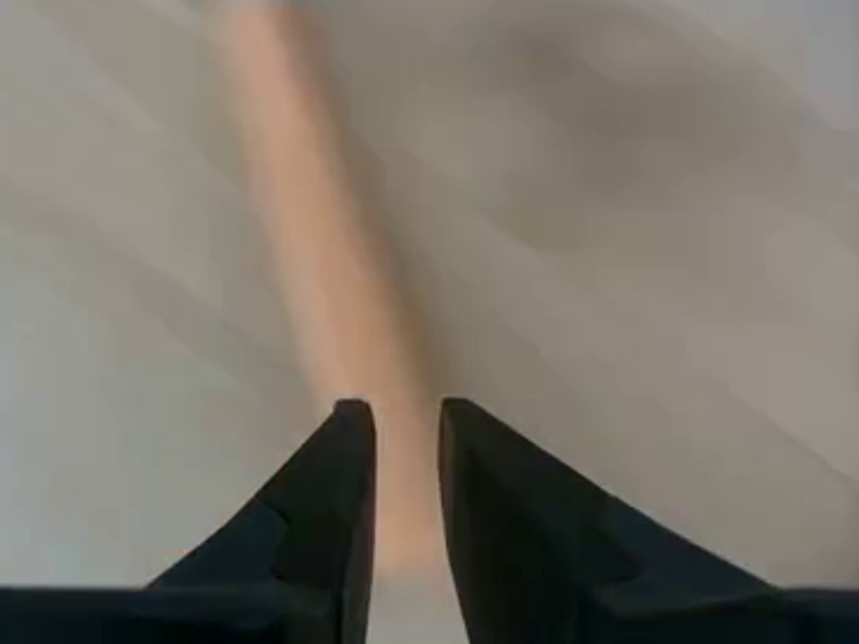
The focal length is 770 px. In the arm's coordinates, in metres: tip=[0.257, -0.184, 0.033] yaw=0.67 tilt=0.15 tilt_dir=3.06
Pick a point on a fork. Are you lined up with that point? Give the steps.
Fork: at (312, 291)
Going straight down, the gripper lands at: (396, 340)
Error right in the image ~ -0.017 m
Error up in the image ~ 0.009 m
Image right, in the arm's axes = (cos(yaw), sin(yaw)) = (cos(0.67), sin(0.67)) = (0.784, 0.621)
Image up, in the arm's axes = (-sin(yaw), cos(yaw)) = (-0.621, 0.784)
Move = error right * image right + error up * image up = -0.017 * (0.784, 0.621) + 0.009 * (-0.621, 0.784) = (-0.019, -0.004) m
New position = tip + move = (0.257, -0.184) + (-0.019, -0.004) = (0.238, -0.188) m
Distance to move = sqrt((-0.019)**2 + (-0.004)**2) = 0.019 m
Lined up (within 0.02 m)? 0.019 < 0.02, so yes
